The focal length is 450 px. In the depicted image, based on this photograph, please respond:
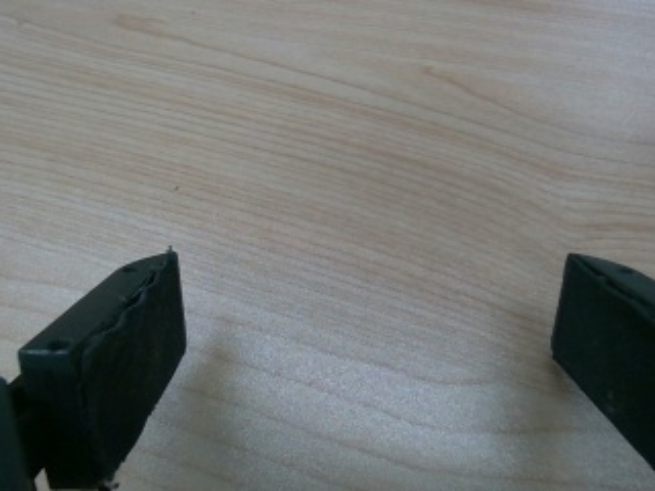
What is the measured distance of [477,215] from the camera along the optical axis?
0.405 ft

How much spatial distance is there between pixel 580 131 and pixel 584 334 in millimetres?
83

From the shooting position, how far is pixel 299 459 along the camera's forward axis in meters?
0.097

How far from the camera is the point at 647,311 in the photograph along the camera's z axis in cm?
6.6

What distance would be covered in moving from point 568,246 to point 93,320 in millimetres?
113

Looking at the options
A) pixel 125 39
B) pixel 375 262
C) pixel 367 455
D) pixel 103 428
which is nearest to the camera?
pixel 103 428

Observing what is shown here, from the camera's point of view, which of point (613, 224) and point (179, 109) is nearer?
point (613, 224)

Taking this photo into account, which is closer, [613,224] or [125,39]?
[613,224]

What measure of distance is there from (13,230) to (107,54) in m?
0.073

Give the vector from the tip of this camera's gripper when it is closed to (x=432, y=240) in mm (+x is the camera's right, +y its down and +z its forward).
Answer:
(19, -8, 8)

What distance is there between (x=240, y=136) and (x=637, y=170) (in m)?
0.119

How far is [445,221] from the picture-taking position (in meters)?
0.123

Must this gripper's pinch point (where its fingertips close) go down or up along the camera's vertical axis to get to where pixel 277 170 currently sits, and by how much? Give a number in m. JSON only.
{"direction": "up", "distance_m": 0.029}

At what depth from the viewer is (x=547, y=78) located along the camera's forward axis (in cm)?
14.7

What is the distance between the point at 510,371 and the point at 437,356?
17 millimetres

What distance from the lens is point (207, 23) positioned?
0.165 meters

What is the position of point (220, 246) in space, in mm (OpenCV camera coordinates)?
(-29, 0, 122)

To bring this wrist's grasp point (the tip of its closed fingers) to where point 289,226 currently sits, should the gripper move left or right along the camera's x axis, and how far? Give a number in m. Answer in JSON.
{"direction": "left", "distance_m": 0.020}

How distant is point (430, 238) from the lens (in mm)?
121

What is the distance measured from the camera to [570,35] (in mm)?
156

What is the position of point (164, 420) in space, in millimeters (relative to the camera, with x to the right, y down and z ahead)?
(-37, 40, 102)

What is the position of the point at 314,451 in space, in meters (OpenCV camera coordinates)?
(-0.003, 0.045, 0.098)

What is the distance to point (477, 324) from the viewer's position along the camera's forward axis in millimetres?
110

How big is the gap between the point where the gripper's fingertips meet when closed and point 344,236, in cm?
1.4

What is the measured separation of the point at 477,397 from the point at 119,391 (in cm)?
7.6

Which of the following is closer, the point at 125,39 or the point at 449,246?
the point at 449,246

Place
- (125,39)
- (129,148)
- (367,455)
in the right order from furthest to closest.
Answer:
(125,39)
(129,148)
(367,455)
